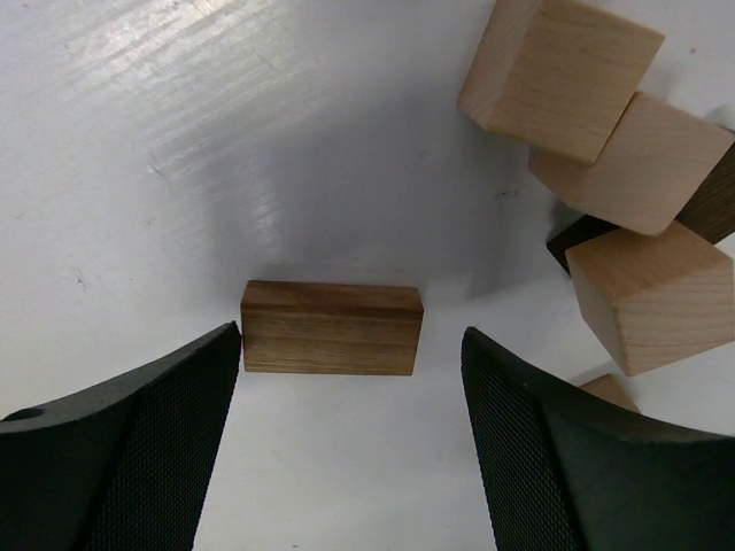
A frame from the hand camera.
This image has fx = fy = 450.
If a caption for this image read 'the brown wood block at [302, 327] is on the left, the tan block at [657, 297] is on the right', would the caption contain an error?
Answer: no
Suppose the picture is reflected across a vertical line. Would the tan block at [657, 297] then sit to the left or right of the brown wood block at [302, 327]?
Answer: left
